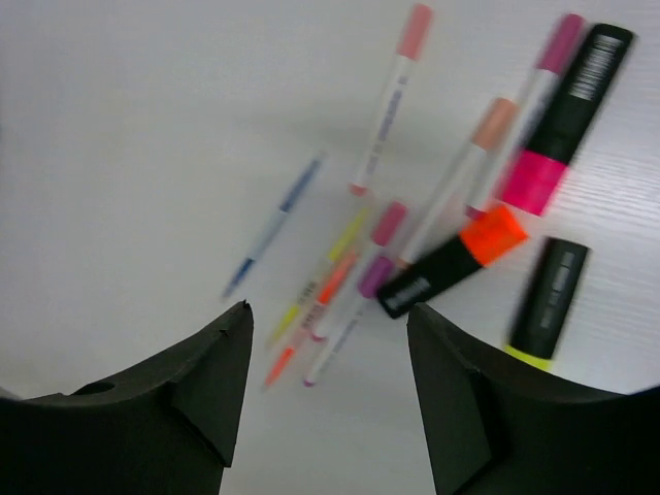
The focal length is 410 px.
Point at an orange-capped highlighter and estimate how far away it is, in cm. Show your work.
Position in the image: (493, 234)
Edge pixels: (385, 309), (515, 218)
Size in pixels = √((515 − 385)² + (309 − 218)²) = 159 px
Real size ≈ 10.2 cm
Distance = focal length × real size ÷ size in pixels = 410 × 10.2 ÷ 159 = 26.3 cm
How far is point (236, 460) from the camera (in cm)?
37.1
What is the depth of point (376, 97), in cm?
26.7
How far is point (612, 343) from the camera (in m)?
0.245
